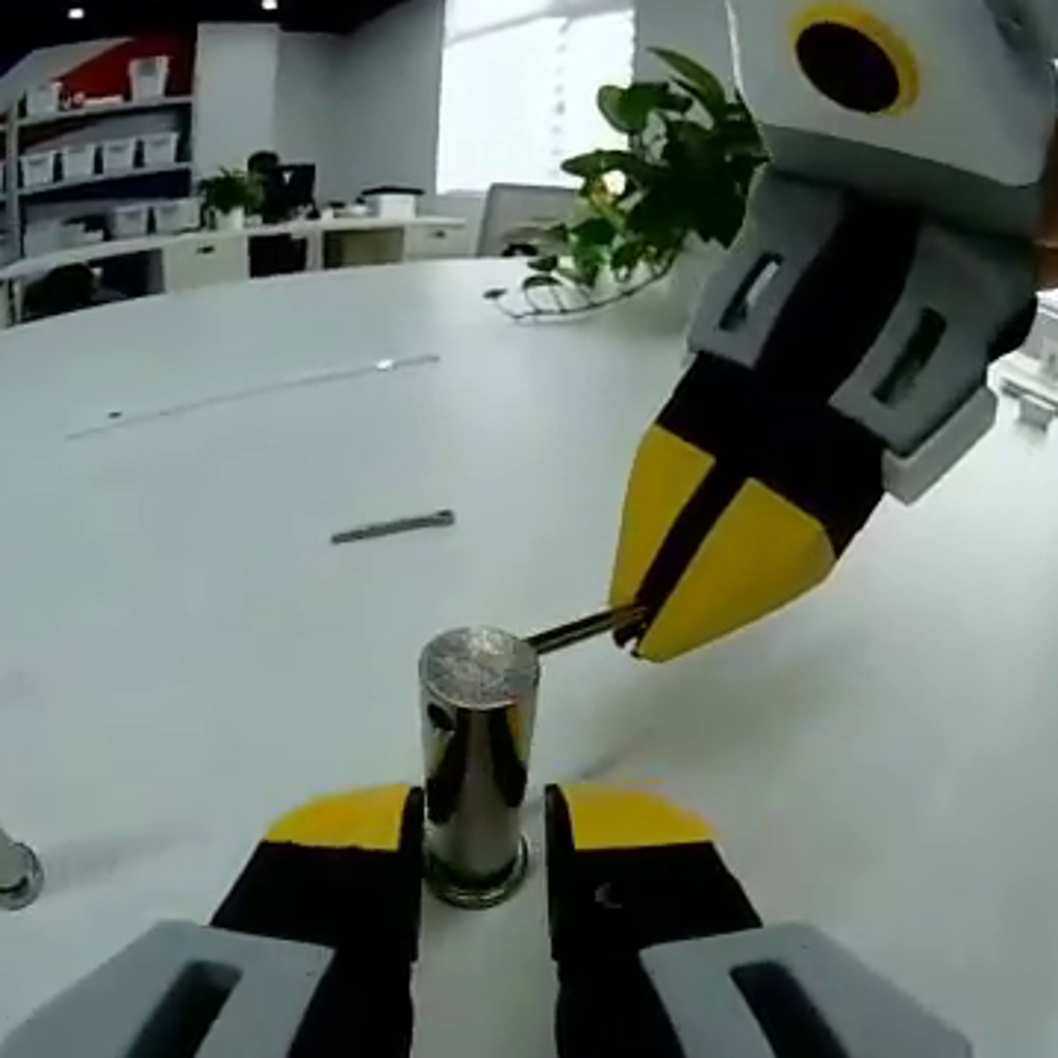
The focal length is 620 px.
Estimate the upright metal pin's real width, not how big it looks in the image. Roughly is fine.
2 centimeters

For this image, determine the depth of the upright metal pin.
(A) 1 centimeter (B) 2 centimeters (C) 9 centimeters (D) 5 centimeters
C

